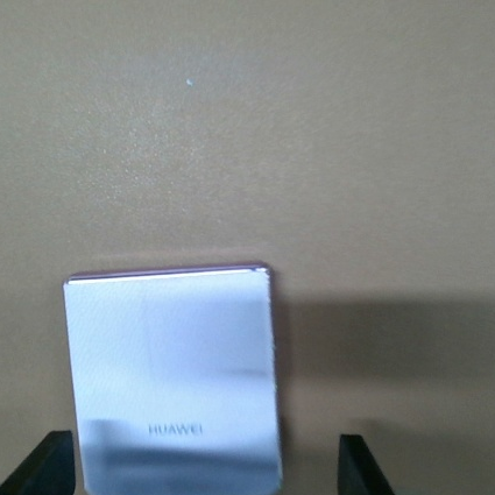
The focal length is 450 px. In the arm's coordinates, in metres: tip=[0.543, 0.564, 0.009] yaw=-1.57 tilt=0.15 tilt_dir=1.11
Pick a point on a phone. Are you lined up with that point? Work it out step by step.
Phone: pixel (174, 384)
Spot straight below the gripper: (211, 444)
Gap right in the picture ≈ -0.013 m
Gap up in the picture ≈ 0.022 m
Picture right, in the arm's axes = (cos(yaw), sin(yaw)) = (cos(-1.57), sin(-1.57)) = (0.001, -1.000)
Picture up, in the arm's axes = (-sin(yaw), cos(yaw)) = (1.000, 0.001)
Move = gap right × picture right + gap up × picture up = -0.013 × (0.001, -1.000) + 0.022 × (1.000, 0.001) = (0.022, 0.013) m
Target = tip + move = (0.543, 0.564) + (0.022, 0.013) = (0.565, 0.577) m
Distance to move = √(0.022² + 0.013²) = 0.026 m
Lined up (within 0.02 m)? 0.026 ≥ 0.02, so no
